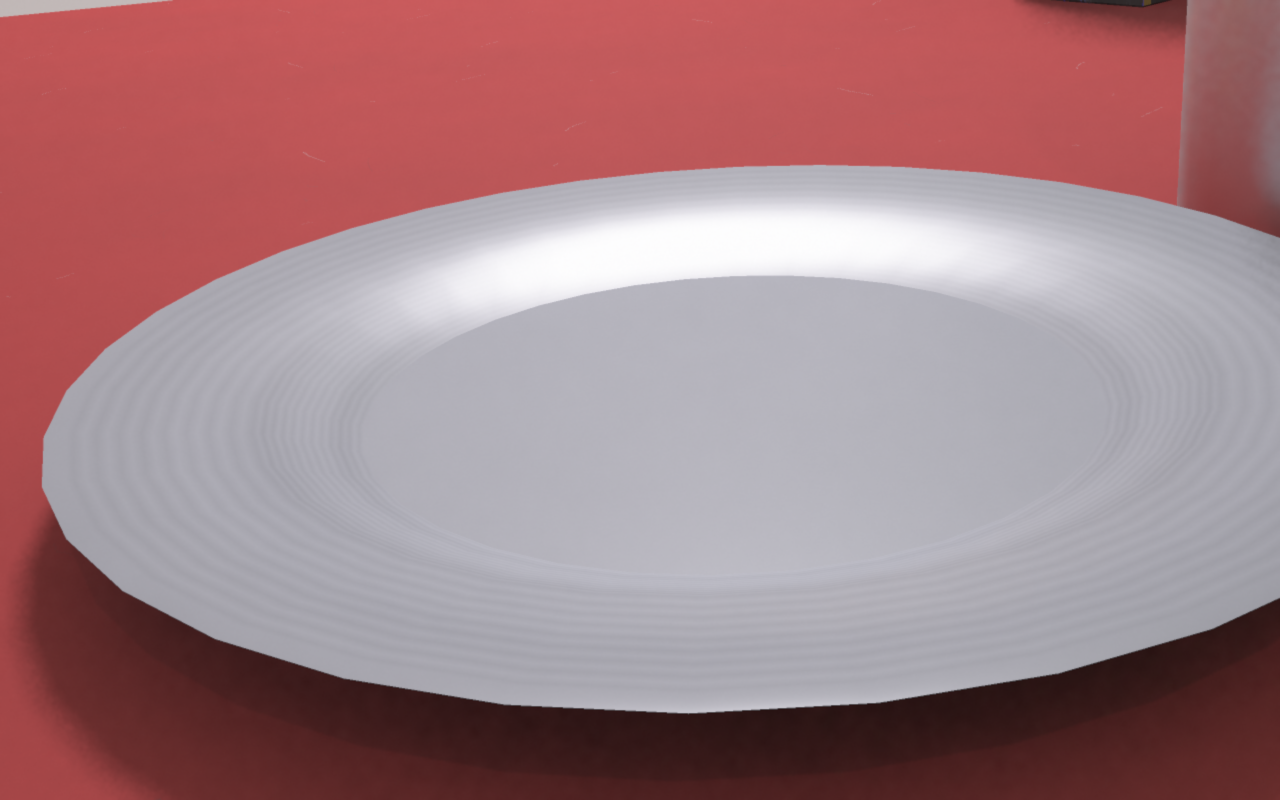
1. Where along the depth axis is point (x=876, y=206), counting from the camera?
Approximately 0.291 metres.
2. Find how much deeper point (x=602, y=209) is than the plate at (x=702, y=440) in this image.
Looks like 0.088 metres.
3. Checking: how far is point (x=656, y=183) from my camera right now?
Approximately 0.310 metres.
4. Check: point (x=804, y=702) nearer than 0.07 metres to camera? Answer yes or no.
No
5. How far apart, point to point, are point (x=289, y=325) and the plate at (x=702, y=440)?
I get 0.081 metres.
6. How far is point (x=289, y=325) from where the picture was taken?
Around 0.250 metres.
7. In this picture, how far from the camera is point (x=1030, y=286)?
Depth: 0.256 metres.
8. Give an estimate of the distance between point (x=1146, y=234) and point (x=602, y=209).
Close to 0.107 metres.
